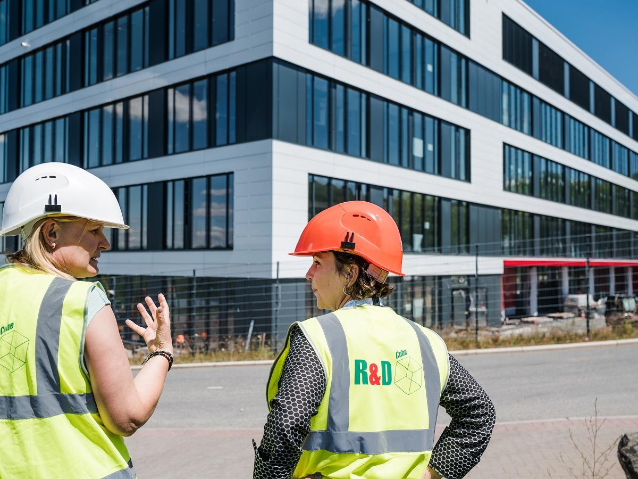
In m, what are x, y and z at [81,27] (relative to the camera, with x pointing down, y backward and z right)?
(-8.03, -22.50, -8.99)

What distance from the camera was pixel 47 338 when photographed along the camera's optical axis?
1.83 metres

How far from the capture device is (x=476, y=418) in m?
2.31

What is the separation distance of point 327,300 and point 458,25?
2620 centimetres

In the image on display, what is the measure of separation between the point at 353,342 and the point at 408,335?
249mm

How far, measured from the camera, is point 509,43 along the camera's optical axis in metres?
29.7

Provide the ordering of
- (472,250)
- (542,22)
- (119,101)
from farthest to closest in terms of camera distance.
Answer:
(542,22), (472,250), (119,101)

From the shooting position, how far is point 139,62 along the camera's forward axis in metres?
20.8

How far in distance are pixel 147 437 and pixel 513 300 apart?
25.3 m

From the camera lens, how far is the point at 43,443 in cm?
185

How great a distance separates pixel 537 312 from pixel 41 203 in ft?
104

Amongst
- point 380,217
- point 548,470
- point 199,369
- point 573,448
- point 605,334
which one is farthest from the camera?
point 605,334

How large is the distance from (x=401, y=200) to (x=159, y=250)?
8.90m

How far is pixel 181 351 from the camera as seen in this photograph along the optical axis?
15.9 m

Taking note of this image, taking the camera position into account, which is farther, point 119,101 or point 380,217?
point 119,101

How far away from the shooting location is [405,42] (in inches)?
897

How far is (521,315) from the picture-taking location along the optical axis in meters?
30.4

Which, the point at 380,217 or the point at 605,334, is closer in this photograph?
the point at 380,217

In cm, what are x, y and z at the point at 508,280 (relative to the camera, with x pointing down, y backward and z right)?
(195, -2908, 895)

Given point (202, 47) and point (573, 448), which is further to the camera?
point (202, 47)

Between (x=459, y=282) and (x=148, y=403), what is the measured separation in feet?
76.8

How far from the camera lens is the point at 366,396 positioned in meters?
2.02

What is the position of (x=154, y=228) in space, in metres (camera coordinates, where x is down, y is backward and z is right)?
(-0.39, -20.33, -5.58)
